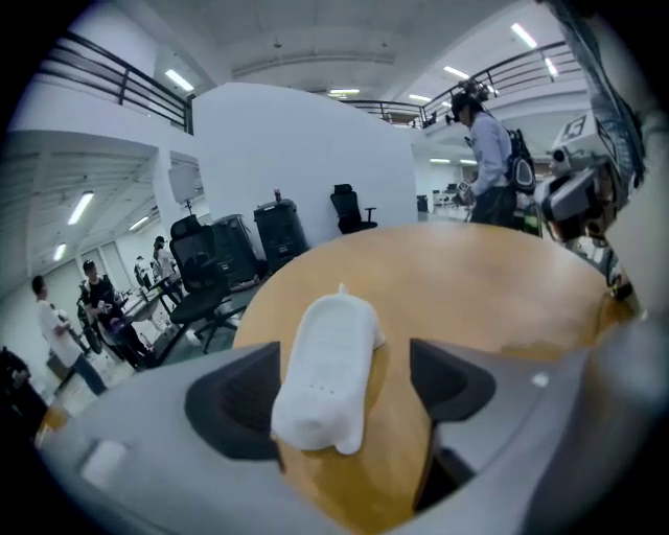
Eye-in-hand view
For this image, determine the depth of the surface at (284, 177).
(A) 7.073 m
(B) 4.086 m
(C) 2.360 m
(C)
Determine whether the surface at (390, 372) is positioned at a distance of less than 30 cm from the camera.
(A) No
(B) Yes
(B)
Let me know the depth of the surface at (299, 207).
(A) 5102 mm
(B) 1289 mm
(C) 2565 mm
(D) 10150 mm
(C)
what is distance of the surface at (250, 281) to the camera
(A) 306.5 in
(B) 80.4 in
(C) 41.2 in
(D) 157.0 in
(B)
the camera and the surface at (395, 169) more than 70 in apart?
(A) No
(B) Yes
(B)
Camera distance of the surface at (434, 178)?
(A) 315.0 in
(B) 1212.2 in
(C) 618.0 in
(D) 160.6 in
(D)
